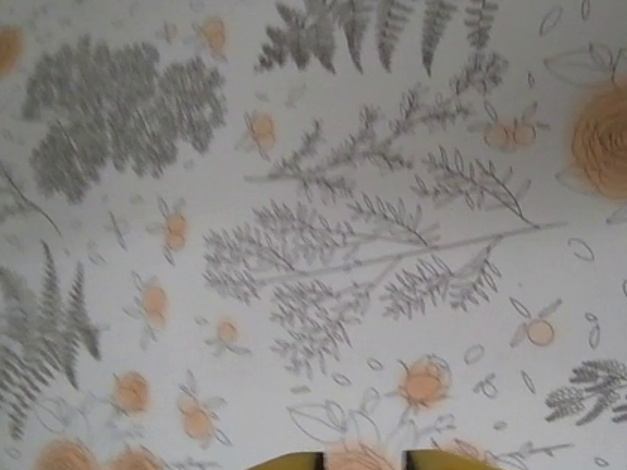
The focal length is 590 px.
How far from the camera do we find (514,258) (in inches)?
8.51

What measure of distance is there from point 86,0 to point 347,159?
184 millimetres

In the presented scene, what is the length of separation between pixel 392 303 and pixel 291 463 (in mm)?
154

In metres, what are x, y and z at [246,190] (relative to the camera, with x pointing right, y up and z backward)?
(-0.030, 0.020, -0.269)

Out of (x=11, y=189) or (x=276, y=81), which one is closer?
(x=276, y=81)

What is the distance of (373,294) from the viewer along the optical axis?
236 millimetres

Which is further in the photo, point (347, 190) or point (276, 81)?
point (276, 81)

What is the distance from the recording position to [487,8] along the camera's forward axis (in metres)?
0.24

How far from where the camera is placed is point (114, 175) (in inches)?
11.86

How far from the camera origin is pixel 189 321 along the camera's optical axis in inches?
10.63

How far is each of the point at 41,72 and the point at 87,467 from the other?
21.1 cm

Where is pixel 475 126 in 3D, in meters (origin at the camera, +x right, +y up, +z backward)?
(0.065, 0.043, -0.230)

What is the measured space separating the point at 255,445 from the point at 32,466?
12.6 cm

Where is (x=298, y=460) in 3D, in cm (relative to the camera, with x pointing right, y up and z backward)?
(-0.2, -3.3, -8.4)

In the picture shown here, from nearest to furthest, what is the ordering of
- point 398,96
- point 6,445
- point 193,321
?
point 398,96 → point 193,321 → point 6,445

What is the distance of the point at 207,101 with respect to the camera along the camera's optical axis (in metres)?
0.29

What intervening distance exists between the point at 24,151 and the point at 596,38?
289 millimetres

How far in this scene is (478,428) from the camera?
211 mm

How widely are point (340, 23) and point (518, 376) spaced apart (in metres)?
0.17

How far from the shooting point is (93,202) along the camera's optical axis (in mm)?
304

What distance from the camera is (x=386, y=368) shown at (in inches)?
9.03

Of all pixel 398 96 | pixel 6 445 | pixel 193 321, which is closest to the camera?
pixel 398 96

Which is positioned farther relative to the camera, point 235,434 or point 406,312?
point 235,434
